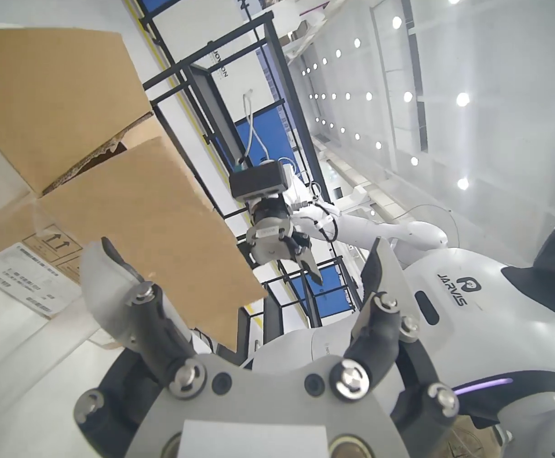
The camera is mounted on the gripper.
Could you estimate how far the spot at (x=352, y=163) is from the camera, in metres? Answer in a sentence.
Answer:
That's 6.1 m.
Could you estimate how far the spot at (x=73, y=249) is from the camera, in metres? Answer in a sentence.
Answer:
That's 0.2 m.
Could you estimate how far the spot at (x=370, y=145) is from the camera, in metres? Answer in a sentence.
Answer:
That's 5.5 m.
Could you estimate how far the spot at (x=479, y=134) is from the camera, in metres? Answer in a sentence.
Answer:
That's 3.4 m.
